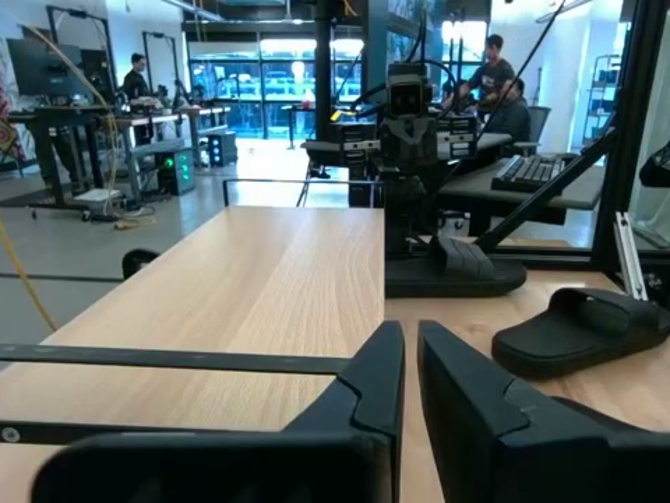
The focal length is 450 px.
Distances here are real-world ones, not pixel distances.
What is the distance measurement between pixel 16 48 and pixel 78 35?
4.459ft

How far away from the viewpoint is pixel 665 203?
11.302ft

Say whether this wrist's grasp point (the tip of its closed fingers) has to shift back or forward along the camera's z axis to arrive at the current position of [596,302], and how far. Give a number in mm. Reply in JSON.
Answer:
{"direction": "forward", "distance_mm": 421}

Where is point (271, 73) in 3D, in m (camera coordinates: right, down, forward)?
(-0.690, -1.960, 5.045)

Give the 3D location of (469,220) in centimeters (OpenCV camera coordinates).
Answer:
(33.3, -7.7, 109.4)

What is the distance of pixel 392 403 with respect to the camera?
6.6 cm

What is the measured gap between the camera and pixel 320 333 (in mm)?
318

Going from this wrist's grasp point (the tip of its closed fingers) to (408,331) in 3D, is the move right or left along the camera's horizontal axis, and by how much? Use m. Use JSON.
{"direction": "right", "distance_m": 0.078}

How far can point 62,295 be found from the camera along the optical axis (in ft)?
9.033

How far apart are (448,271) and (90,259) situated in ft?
10.571

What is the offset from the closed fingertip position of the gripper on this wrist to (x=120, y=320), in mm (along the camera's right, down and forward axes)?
(-170, 29, 223)

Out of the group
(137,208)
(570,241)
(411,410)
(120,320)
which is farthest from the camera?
(137,208)

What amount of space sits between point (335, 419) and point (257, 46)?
5496mm

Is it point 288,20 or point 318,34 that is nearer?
point 318,34

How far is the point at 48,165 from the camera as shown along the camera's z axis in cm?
418.0

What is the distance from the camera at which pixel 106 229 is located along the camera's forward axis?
3.917 metres

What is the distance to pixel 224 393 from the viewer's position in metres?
0.256

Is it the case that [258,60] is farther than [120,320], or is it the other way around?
[258,60]

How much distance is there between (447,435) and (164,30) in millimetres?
6027

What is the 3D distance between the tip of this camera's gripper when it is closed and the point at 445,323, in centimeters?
51.0

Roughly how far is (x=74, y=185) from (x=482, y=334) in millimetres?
4873

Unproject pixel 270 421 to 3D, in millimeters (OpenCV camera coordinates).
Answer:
(-33, 88, 234)

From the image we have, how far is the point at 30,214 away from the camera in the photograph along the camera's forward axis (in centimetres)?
437.5

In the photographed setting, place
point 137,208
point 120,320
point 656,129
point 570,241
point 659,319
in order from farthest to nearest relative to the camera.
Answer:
point 137,208, point 656,129, point 570,241, point 659,319, point 120,320

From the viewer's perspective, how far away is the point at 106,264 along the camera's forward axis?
10.389 feet

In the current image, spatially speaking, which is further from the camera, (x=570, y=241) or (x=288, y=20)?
(x=288, y=20)

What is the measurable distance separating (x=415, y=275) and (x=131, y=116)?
475.6 cm
